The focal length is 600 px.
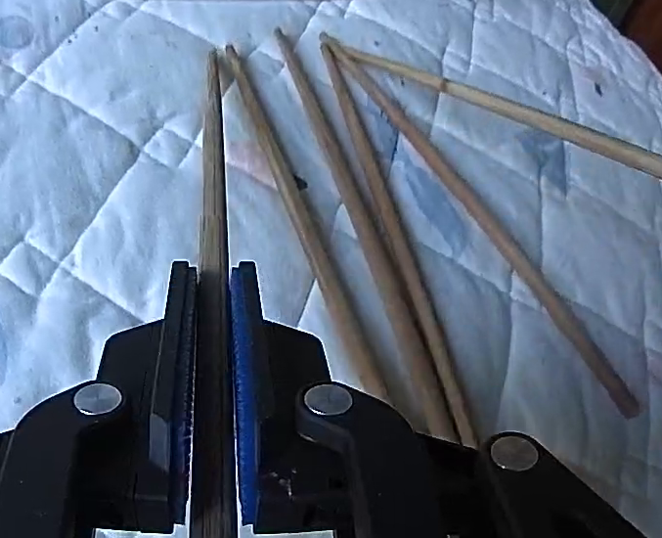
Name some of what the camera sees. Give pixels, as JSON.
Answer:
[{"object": "single wooden chopstick", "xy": [212, 180]}]

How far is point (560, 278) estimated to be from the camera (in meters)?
0.260

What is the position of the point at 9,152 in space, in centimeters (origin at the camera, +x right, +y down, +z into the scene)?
(-12.0, -4.0, 20.0)

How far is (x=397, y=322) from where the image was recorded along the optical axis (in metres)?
0.215

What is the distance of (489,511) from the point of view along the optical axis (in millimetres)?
73

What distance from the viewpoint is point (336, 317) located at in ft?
0.684

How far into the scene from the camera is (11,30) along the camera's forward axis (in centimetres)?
23.2

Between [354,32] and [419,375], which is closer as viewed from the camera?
[419,375]

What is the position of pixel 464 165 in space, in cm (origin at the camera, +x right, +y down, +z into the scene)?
(6.5, -4.7, 28.2)

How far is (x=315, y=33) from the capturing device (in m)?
0.305

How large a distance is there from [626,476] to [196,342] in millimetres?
194

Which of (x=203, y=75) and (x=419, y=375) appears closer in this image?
(x=419, y=375)

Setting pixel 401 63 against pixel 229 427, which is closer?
pixel 229 427

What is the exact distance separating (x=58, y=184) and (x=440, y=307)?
0.149 metres

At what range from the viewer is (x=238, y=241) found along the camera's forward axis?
21.5 centimetres

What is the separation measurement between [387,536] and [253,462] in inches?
0.93

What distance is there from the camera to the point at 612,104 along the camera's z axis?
368 mm

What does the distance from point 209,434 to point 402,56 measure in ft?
0.882
